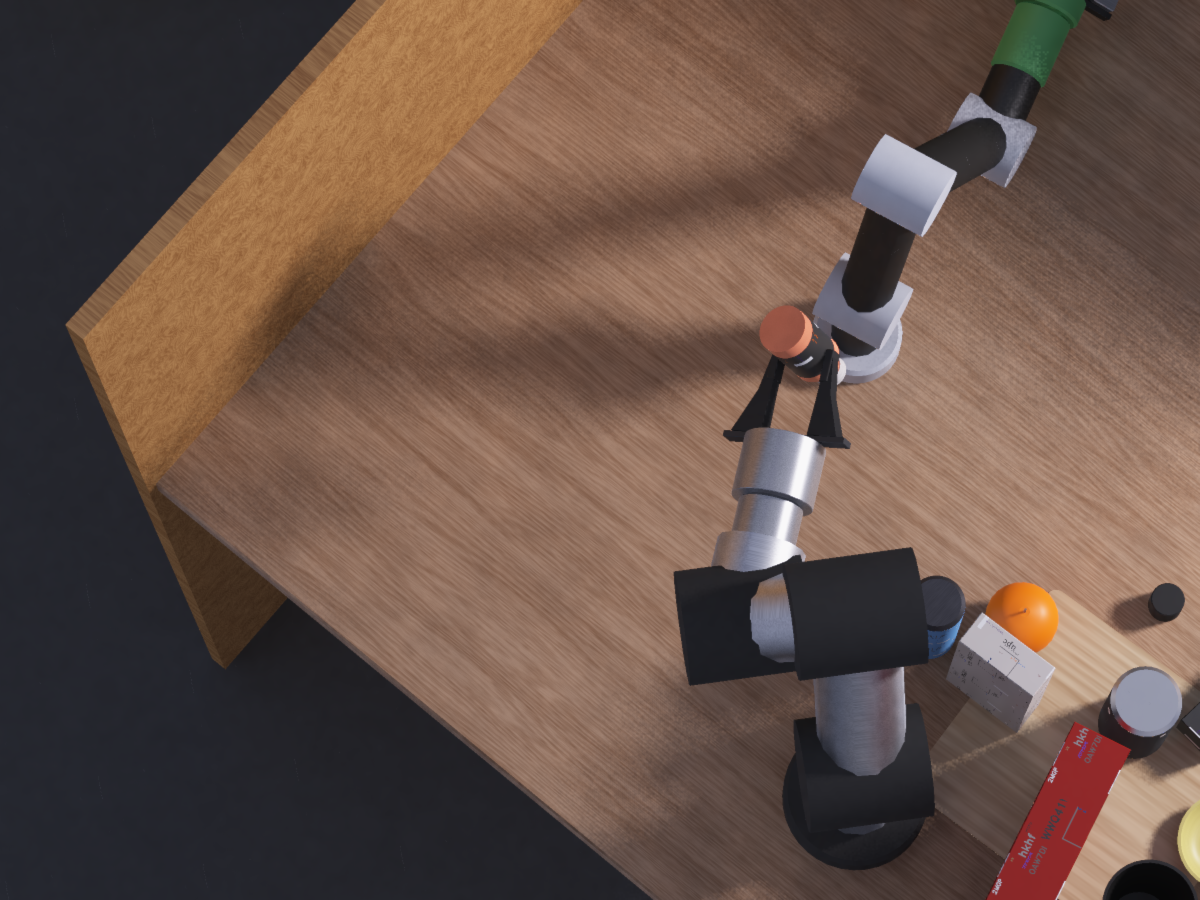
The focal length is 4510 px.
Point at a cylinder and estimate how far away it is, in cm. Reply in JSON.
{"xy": [1166, 602], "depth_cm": 427.0}
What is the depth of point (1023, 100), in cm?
432.6
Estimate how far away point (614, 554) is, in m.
4.313
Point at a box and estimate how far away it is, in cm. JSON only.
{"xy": [999, 672], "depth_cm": 410.4}
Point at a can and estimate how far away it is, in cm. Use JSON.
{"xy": [1141, 710], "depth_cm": 414.7}
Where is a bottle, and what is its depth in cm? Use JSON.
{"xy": [798, 343], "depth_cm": 404.0}
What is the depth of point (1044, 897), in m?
3.940
